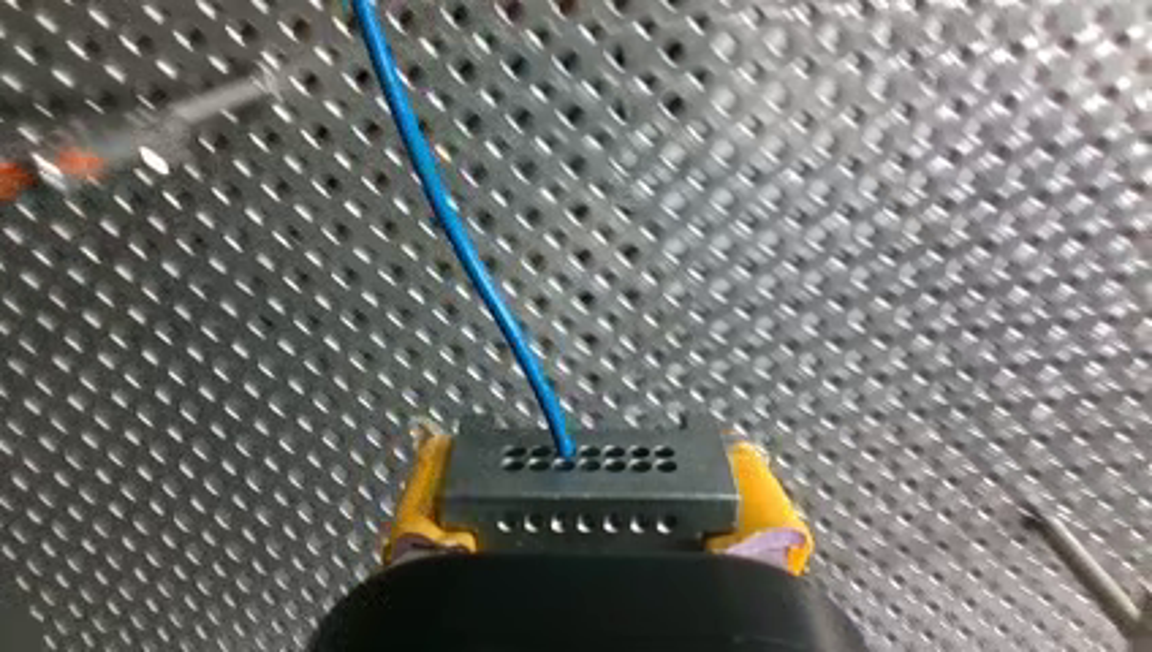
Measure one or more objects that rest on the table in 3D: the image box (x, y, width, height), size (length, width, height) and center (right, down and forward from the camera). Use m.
1. grey metal rod: [1030, 508, 111, 125], [0.013, 0.011, 0.070], [0.231, 0.109, 0.372] m

